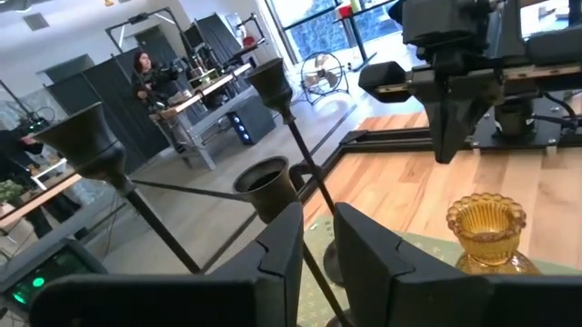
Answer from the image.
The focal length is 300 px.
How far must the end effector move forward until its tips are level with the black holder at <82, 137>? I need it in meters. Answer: Still 0.037 m.
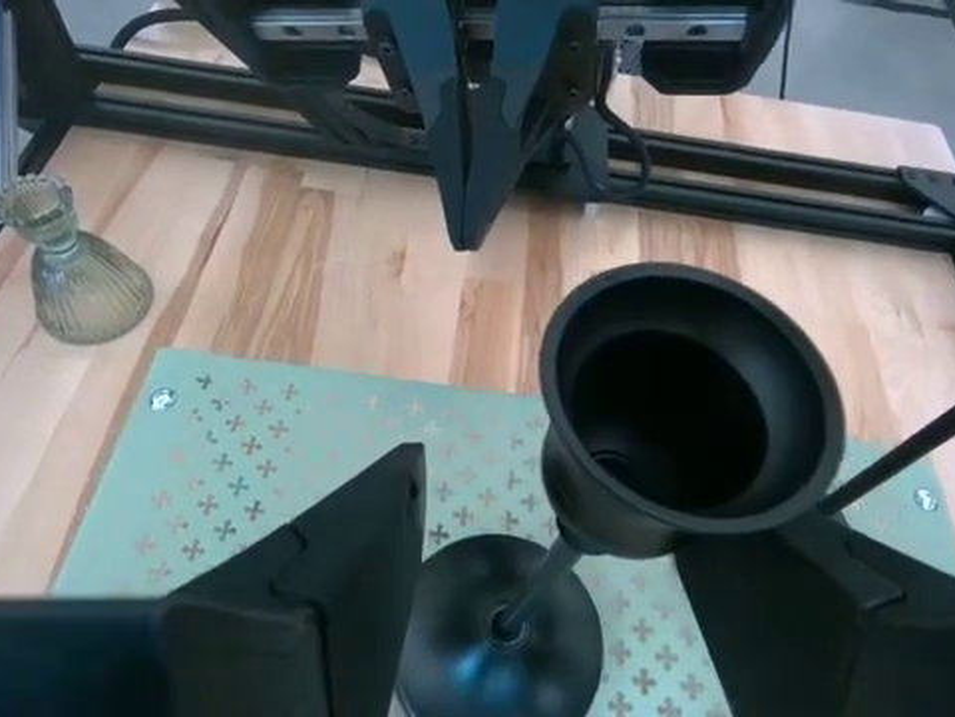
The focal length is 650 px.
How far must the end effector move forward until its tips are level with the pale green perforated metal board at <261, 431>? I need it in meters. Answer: Still 0.118 m.
